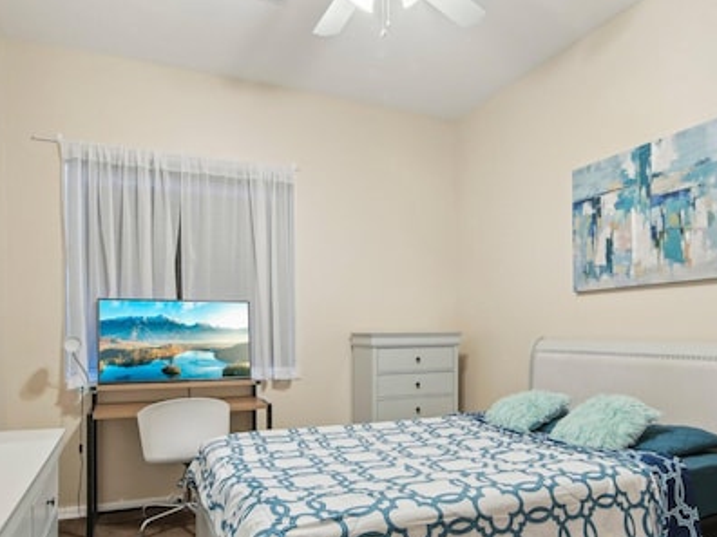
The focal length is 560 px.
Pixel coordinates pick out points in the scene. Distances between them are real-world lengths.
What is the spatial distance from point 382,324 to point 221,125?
6.28 feet

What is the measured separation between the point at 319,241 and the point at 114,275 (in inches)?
56.1

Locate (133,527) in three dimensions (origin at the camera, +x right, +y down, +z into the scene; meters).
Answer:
(-1.34, 1.56, 3.45)

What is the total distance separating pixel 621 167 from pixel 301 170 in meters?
2.32

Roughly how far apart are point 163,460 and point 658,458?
8.59 ft

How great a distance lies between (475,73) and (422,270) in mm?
1602

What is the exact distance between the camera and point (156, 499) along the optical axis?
381cm

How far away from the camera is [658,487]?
79.0 inches

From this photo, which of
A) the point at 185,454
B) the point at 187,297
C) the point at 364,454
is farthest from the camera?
the point at 187,297

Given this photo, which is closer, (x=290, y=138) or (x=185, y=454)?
(x=185, y=454)

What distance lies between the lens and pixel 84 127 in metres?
3.89

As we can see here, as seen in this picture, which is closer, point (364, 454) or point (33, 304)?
point (364, 454)

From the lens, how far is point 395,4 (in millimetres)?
3188

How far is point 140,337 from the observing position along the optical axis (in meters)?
3.73

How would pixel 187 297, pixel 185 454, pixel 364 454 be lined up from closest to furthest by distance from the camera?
pixel 364 454, pixel 185 454, pixel 187 297

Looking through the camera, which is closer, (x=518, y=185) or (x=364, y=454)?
(x=364, y=454)

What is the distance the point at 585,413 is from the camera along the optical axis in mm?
2564

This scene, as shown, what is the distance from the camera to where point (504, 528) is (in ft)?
5.67

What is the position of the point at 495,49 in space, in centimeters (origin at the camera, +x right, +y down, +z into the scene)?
(89, -141, 364)

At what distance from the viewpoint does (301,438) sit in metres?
2.77

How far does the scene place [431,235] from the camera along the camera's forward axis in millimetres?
4790

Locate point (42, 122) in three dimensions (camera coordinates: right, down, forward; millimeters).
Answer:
(-1965, -913, 3812)

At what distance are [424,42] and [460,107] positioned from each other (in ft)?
3.77
